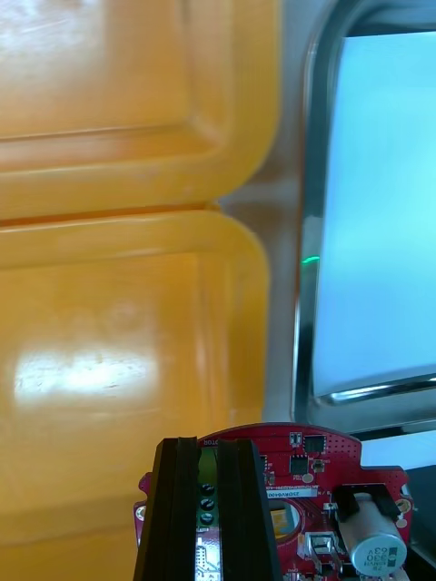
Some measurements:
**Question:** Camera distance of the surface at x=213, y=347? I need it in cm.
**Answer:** 21.6 centimetres

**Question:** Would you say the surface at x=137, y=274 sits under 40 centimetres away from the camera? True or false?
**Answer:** true

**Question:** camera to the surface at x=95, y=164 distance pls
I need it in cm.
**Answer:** 10.8 centimetres

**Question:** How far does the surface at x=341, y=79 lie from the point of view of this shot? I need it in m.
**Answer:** 0.162 metres

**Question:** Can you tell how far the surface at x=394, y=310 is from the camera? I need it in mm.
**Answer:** 227 millimetres

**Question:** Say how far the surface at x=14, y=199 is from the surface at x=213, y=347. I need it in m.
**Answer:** 0.140 metres

